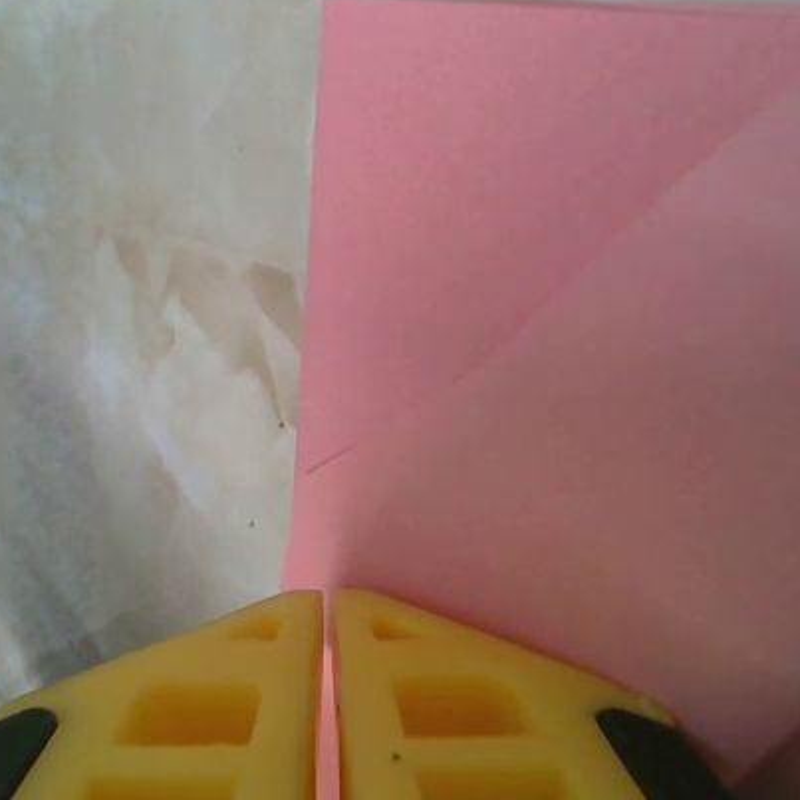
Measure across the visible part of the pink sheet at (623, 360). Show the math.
Actual span: about 5.5 cm
Edges: (623, 10), (623, 681)
Apparent span = 681 - 10 = 671 px
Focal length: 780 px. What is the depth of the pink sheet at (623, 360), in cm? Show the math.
Distance from the camera = focal length * actual span / apparent span = 780 * 5.5 / 671 = 6.4 cm
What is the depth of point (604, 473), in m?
0.065
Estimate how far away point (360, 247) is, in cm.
8.1
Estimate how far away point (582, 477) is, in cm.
6.6
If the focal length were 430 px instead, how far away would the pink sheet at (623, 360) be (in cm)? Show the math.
Distance from the camera = focal length * actual span / apparent span = 430 * 5.5 / 671 = 3.5 cm
